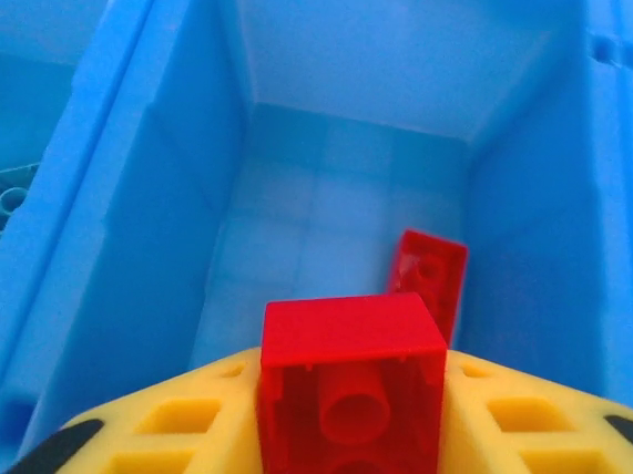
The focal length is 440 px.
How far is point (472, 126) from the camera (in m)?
0.236
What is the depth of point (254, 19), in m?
0.188
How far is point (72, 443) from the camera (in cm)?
5.7
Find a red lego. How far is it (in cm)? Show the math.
Pixel: (350, 385)
Edges: (259, 383), (442, 383)
Span in pixels = 442 − 259 = 183 px
True span ≈ 3.2 cm
Distance from the camera = focal length × true span / span in pixels = 440 × 3.2 / 183 = 7.7 cm
